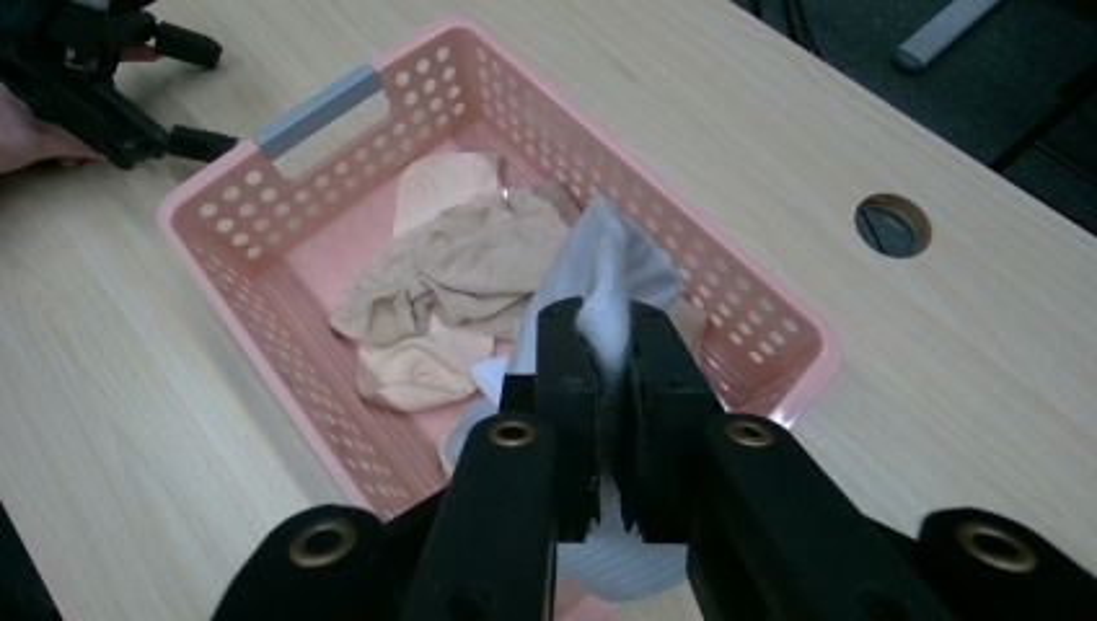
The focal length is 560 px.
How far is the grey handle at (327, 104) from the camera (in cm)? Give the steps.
Real size ≈ 7.7 cm
Opposite edges: (262, 149), (376, 72)
Size in pixels = sqrt((376 - 262)^2 + (149 - 72)^2) = 138 px
Depth = focal length * real size / size in pixels = 560 * 7.7 / 138 = 31.2 cm
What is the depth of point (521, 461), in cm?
6.6
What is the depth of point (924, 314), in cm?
34.6
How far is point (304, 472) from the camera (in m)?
0.321
